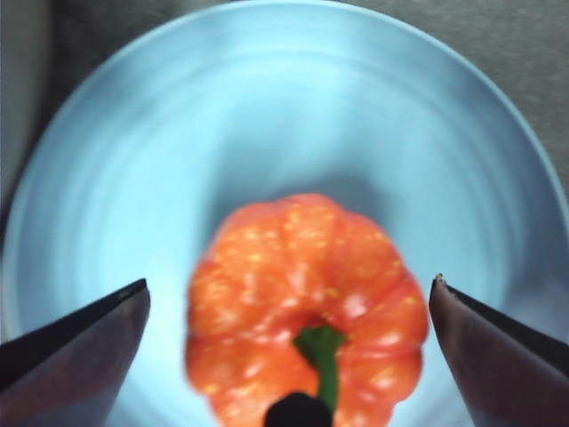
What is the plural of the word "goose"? The plural of "goose" is "geese".
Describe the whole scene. A small orange pumpkin with a green stem sits on a round light blue plate, seen from above. The plate is on a dark grey surface. Dark gripper fingers come in from the left and right edges, and a small black rounded thing shows at the bottom.
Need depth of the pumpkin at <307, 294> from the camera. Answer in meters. Approx. 0.107 meters.
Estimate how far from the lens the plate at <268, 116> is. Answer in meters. Approx. 0.165 meters.
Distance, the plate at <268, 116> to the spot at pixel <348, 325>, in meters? Approx. 0.093 meters.
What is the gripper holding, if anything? Nothing that can be clearly seen
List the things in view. An orange pumpkin, a light blue plate, a dark grey surface, two gripper fingers and a small black rounded thing are in view.
